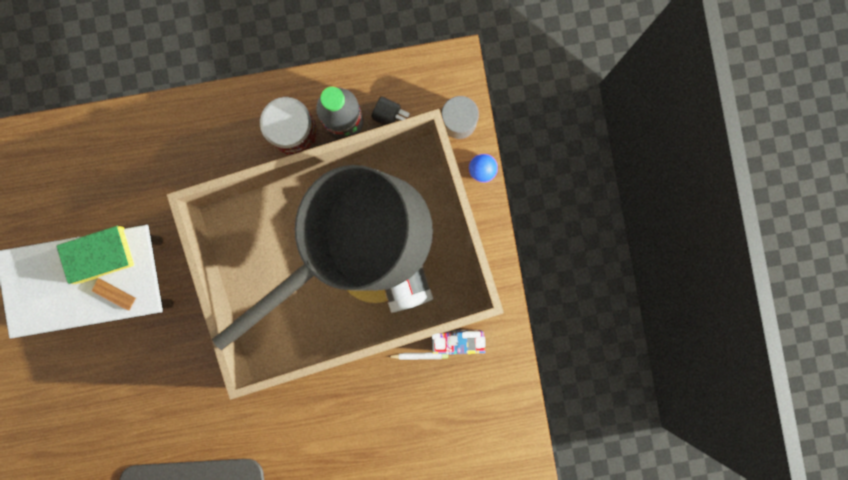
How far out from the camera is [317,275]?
5.284 feet

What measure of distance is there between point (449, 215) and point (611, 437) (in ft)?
3.373

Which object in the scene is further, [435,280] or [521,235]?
[521,235]

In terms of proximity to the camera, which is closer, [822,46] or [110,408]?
[110,408]

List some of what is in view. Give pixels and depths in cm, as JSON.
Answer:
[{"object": "bottle", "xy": [339, 113], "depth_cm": 164.2}, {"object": "sponge", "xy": [95, 255], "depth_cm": 162.4}]

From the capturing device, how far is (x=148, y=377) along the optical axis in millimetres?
1813

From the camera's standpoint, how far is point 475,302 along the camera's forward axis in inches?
71.38

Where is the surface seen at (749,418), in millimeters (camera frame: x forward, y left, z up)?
(1851, -511, -280)

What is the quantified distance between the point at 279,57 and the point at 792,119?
3.842 feet

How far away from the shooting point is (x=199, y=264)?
1.673m

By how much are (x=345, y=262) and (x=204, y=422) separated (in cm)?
35.4

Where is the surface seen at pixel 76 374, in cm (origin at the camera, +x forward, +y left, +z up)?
(181.4, 53.5, -20.7)

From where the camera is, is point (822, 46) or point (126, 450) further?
point (822, 46)

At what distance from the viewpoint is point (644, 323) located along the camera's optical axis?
262.9cm

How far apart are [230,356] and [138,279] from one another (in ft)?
0.557

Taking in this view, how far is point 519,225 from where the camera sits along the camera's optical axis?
8.730ft

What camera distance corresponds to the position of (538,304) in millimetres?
2654

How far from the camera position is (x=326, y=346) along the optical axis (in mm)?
1811
